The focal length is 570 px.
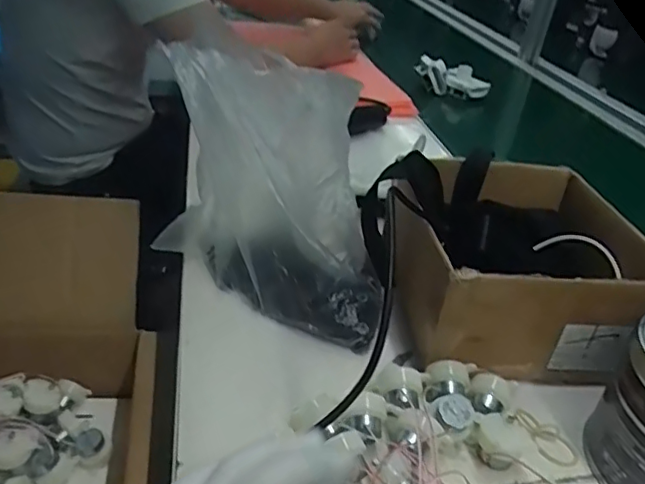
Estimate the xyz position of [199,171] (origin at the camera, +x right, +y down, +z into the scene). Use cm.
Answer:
(-11.5, -6.6, 53.7)

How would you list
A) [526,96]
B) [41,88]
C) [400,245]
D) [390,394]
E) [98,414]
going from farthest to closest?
[526,96] > [41,88] > [98,414] > [400,245] > [390,394]

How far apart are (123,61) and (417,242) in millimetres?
647

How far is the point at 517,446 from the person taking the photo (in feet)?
1.276

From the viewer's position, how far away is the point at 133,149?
106.8 cm

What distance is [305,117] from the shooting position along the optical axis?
466 millimetres

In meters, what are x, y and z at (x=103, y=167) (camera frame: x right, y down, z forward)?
(-0.404, -0.137, 1.057)

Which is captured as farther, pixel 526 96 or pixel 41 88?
pixel 526 96

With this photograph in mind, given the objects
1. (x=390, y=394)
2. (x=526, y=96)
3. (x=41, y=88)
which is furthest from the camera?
(x=526, y=96)

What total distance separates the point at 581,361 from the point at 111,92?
845 mm

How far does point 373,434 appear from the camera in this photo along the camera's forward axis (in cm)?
38.3

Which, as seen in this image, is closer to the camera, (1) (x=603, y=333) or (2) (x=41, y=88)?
(1) (x=603, y=333)

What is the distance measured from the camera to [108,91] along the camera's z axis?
95.7cm

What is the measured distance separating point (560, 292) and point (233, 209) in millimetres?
280

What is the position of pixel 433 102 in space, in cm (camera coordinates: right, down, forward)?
(22.4, -28.1, 115.5)

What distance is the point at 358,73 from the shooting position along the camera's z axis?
1.207 m

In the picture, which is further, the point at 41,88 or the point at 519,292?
the point at 41,88

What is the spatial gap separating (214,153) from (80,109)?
19.81 inches

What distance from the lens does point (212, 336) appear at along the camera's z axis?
476mm

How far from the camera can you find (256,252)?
0.511m

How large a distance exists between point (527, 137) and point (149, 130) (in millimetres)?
1079

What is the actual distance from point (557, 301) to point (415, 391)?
12.3 centimetres

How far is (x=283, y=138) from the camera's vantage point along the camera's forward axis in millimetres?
475
